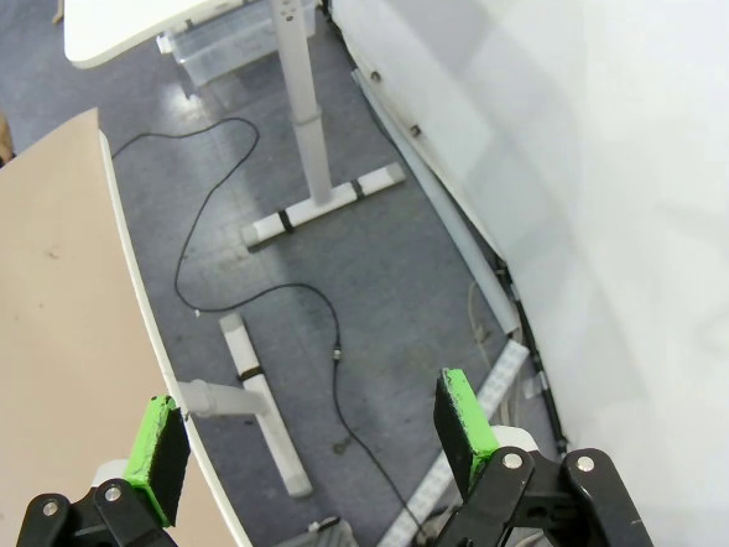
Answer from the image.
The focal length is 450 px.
- distance camera to the spot at pixel (412, 350): 1.2m
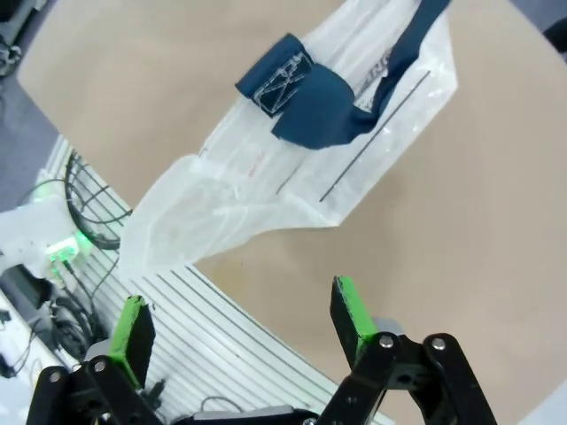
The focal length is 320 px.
- distance camera to the spot at pixel (290, 351): 0.6m
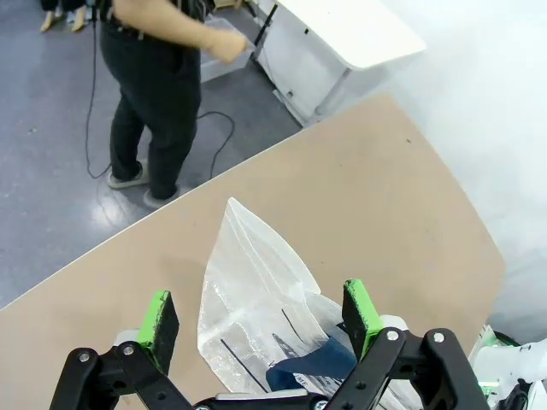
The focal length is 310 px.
- distance camera to the spot at pixel (464, 280): 0.6m
